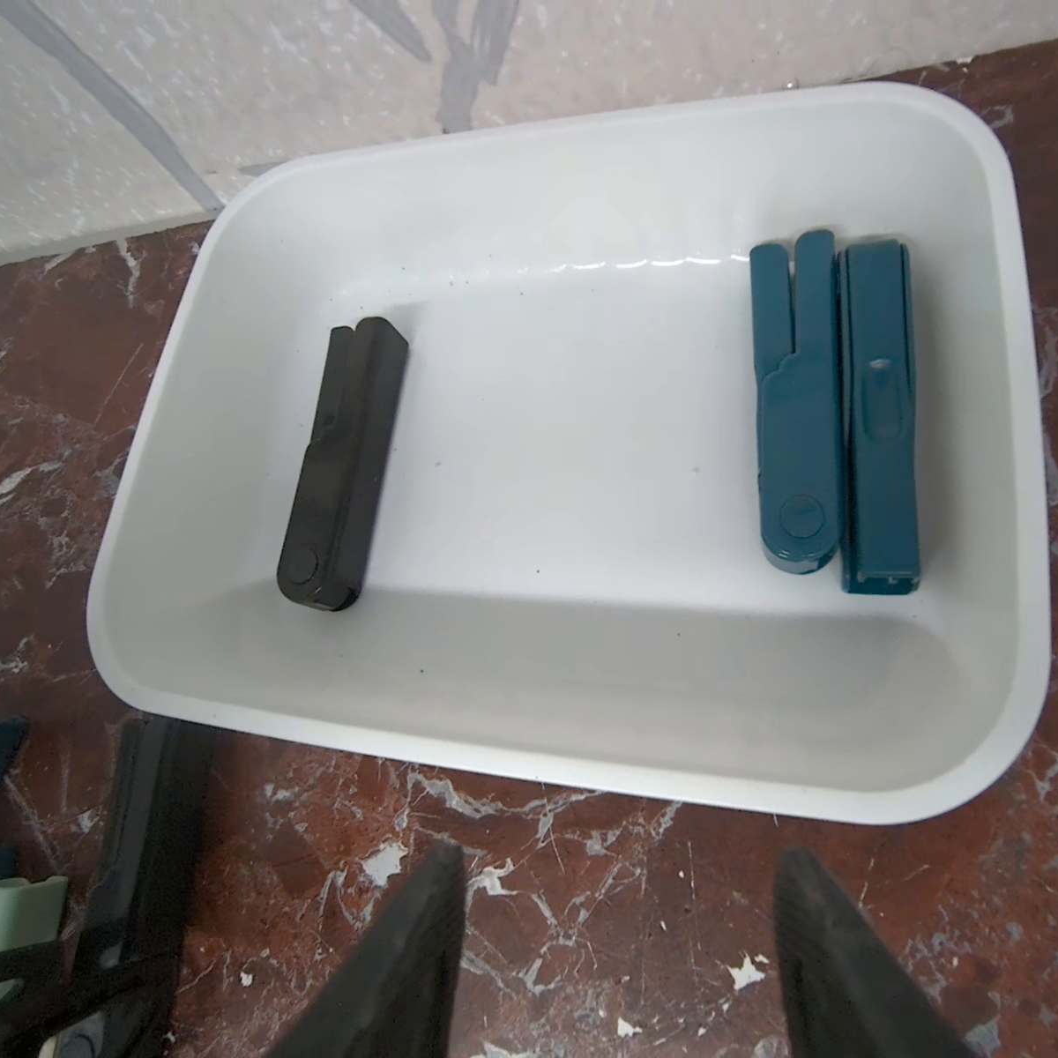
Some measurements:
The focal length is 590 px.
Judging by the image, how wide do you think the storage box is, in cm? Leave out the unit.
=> 25.1
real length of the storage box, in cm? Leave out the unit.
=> 35.7
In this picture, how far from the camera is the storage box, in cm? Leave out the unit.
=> 18.2
